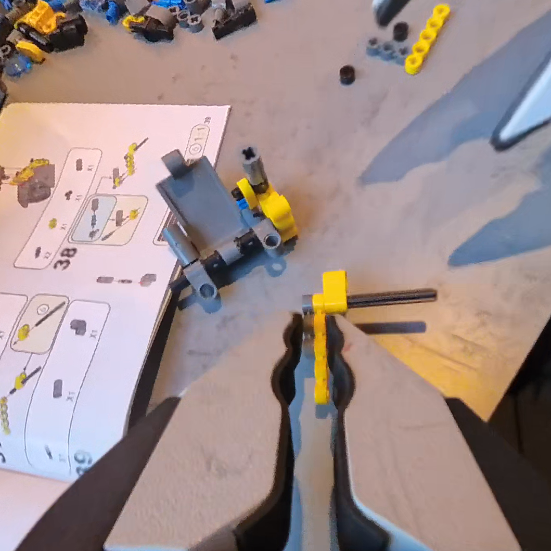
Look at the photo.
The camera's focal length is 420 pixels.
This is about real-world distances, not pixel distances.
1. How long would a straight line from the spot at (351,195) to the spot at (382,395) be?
117 millimeters
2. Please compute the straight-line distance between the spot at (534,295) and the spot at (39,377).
191 millimeters
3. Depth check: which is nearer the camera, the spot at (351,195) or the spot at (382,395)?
the spot at (382,395)
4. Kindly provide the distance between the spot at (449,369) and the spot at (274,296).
75 millimeters
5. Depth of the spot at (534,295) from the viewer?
151 millimeters
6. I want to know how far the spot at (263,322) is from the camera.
172 millimeters
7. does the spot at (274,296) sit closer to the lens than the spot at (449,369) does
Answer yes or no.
no
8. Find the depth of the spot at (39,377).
166 millimeters
